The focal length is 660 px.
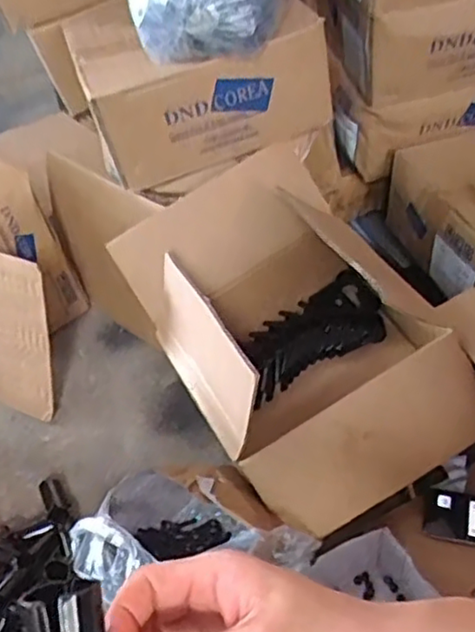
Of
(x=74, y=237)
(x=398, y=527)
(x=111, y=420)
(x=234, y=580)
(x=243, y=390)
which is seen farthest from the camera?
(x=74, y=237)

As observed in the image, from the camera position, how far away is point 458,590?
0.789 metres

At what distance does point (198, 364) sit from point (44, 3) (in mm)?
654

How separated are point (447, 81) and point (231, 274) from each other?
0.419 meters

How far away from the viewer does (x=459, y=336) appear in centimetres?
78.2

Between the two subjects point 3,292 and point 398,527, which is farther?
point 3,292

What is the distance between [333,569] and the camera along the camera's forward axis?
80.0cm

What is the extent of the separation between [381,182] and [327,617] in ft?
3.056

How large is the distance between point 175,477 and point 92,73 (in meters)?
0.561

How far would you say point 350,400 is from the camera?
74.0cm

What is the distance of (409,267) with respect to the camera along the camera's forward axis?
1.080 metres

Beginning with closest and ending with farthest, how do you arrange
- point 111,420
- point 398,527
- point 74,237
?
point 398,527
point 111,420
point 74,237

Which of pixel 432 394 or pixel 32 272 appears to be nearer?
pixel 432 394

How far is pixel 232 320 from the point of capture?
106.3 centimetres

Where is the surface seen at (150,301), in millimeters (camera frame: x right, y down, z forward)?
(-127, -19, 983)

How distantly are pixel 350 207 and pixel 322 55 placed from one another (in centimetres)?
29.0

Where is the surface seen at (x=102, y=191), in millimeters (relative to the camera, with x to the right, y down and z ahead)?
(-208, -190, 1070)

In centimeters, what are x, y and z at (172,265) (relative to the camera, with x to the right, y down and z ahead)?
(-8.5, -6.4, 88.4)

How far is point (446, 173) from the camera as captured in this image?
1.067 meters

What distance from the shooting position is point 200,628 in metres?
0.326

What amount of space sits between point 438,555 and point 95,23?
93.4 cm

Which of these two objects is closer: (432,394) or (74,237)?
(432,394)

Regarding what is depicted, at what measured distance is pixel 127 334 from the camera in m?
1.167
